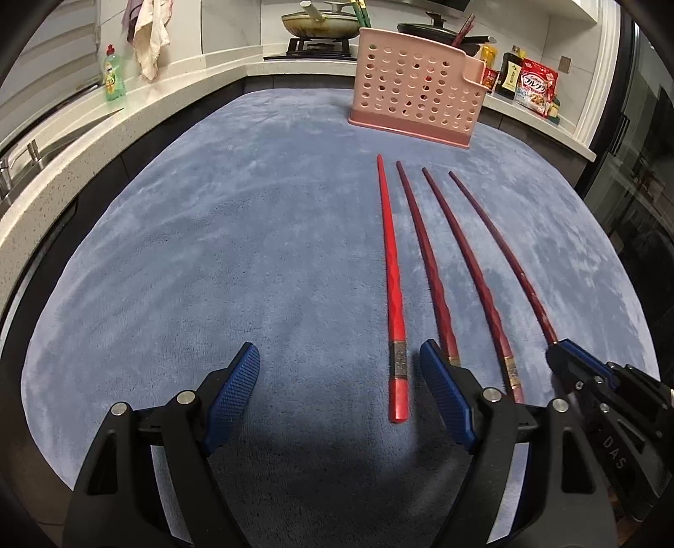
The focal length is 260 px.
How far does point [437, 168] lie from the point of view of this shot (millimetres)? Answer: 255 mm.
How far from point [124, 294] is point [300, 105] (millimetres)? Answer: 382 mm.
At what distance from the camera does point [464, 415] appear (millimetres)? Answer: 66 mm.
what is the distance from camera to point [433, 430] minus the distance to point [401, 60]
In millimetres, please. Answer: -136 mm.
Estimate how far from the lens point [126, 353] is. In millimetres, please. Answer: 103 mm.
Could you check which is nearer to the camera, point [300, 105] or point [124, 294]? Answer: Point [124, 294].
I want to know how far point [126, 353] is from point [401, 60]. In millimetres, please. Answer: 391 mm.
